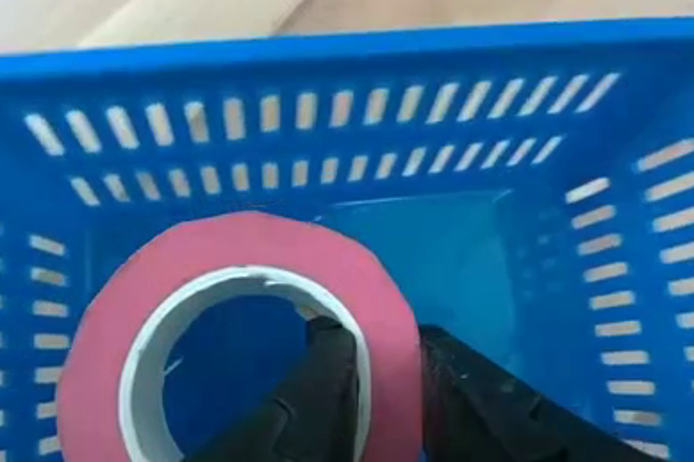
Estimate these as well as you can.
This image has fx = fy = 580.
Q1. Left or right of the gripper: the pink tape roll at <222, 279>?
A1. left

